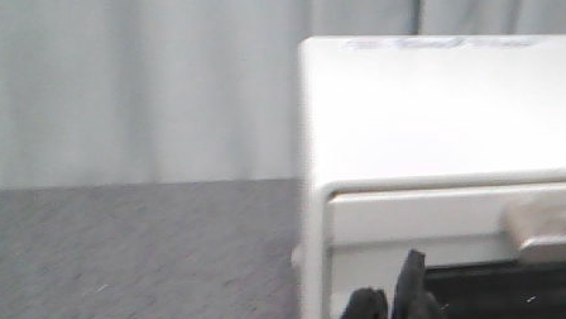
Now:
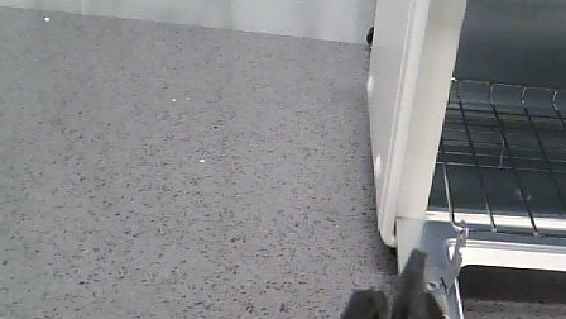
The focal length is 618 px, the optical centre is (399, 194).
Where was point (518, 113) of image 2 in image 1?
hidden
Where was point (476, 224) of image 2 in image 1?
out of view
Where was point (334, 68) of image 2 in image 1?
[269, 215]
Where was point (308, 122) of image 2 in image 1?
[241, 290]
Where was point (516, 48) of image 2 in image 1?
hidden
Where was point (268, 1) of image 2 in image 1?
[194, 150]
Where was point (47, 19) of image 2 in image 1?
out of view
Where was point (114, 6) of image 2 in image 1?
[29, 176]
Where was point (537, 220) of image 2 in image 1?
out of view
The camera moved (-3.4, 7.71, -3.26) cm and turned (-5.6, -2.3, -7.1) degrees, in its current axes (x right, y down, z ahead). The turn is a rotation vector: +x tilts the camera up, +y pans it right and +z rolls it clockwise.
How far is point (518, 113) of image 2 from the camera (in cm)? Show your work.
Match in image 1: hidden, so can't triangulate
Depth by eye ≈ 53.3 cm
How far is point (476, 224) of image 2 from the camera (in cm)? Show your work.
Match in image 1: out of view, so can't triangulate
Depth by eye ≈ 38.3 cm
